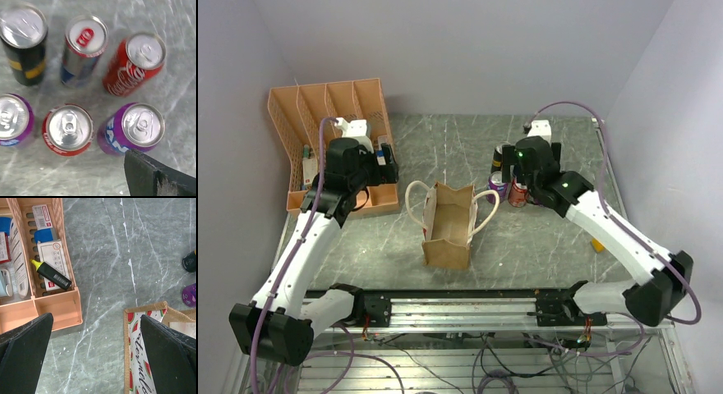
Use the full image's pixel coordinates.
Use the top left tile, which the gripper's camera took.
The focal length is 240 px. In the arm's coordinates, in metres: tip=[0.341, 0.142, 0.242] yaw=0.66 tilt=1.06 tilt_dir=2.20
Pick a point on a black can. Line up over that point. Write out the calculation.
Black can: at (24, 40)
Going straight down, the gripper lands at: (52, 160)
Gap right in the image ≈ -0.035 m
Gap up in the image ≈ 0.126 m
Image right, in the arm's axes = (cos(yaw), sin(yaw)) = (cos(0.66), sin(0.66)) = (0.790, 0.613)
Image up, in the arm's axes = (-sin(yaw), cos(yaw)) = (-0.613, 0.790)
Move = gap right · image right + gap up · image up = -0.035 · (0.790, 0.613) + 0.126 · (-0.613, 0.790) = (-0.105, 0.078) m
New position = tip + move = (0.341, 0.142) + (-0.105, 0.078) = (0.236, 0.220) m
Distance to move = √((-0.105)² + 0.078²) = 0.131 m
Lined up before moving (within 0.02 m)? 0.131 ≥ 0.02, so no
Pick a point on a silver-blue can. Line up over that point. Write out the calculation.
Silver-blue can: at (83, 47)
Going straight down, the gripper lands at: (52, 160)
Gap right in the image ≈ 0.033 m
Gap up in the image ≈ 0.127 m
Image right, in the arm's axes = (cos(yaw), sin(yaw)) = (cos(0.66), sin(0.66)) = (0.790, 0.613)
Image up, in the arm's axes = (-sin(yaw), cos(yaw)) = (-0.613, 0.790)
Move = gap right · image right + gap up · image up = 0.033 · (0.790, 0.613) + 0.127 · (-0.613, 0.790) = (-0.052, 0.121) m
New position = tip + move = (0.341, 0.142) + (-0.052, 0.121) = (0.289, 0.263) m
Distance to move = √((-0.052)² + 0.121²) = 0.132 m
Lined up before moving (within 0.02 m)? 0.132 ≥ 0.02, so no
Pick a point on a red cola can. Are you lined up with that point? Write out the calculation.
Red cola can: at (137, 62)
Going straight down, the gripper lands at: (52, 160)
Gap right in the image ≈ 0.105 m
Gap up in the image ≈ 0.120 m
Image right, in the arm's axes = (cos(yaw), sin(yaw)) = (cos(0.66), sin(0.66)) = (0.790, 0.613)
Image up, in the arm's axes = (-sin(yaw), cos(yaw)) = (-0.613, 0.790)
Move = gap right · image right + gap up · image up = 0.105 · (0.790, 0.613) + 0.120 · (-0.613, 0.790) = (0.009, 0.159) m
New position = tip + move = (0.341, 0.142) + (0.009, 0.159) = (0.350, 0.301) m
Distance to move = √(0.009² + 0.159²) = 0.159 m
Lined up (within 0.02 m)? 0.159 ≥ 0.02, so no
